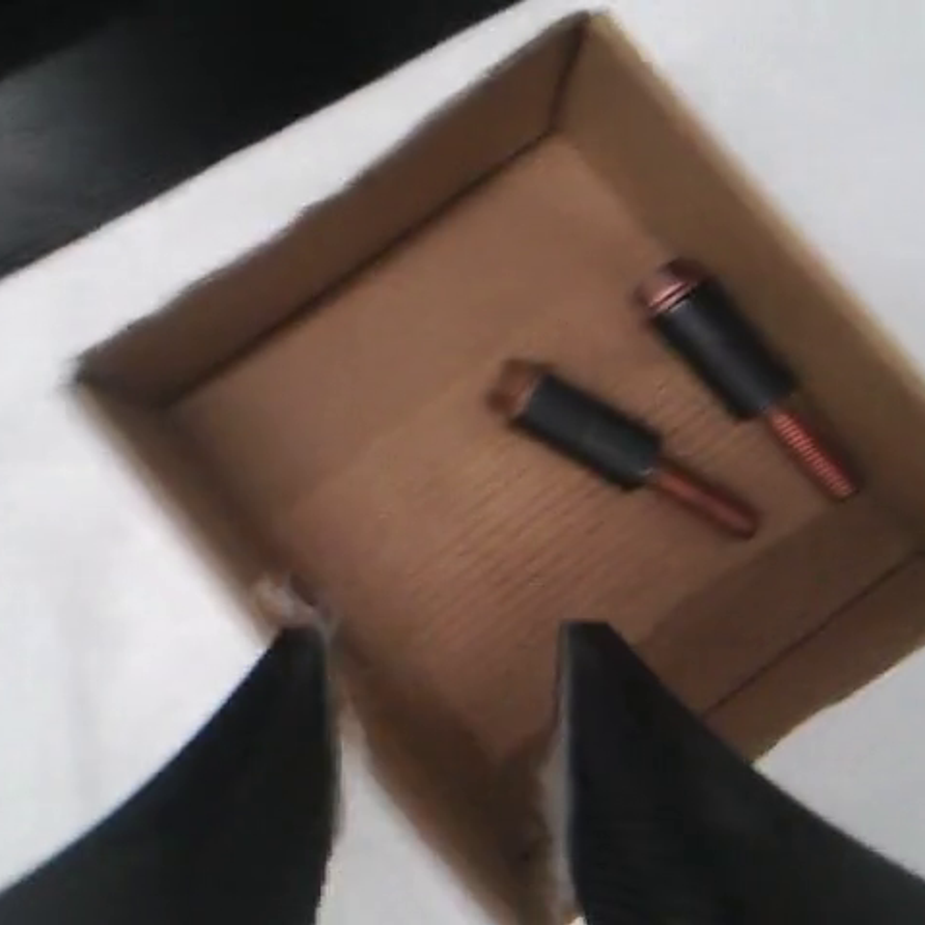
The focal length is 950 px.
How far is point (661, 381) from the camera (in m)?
0.26
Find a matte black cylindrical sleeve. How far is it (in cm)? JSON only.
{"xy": [703, 327], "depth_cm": 25.1}
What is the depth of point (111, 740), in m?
0.23
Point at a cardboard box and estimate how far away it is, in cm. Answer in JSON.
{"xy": [296, 404], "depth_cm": 25.1}
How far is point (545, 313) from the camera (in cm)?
26.2
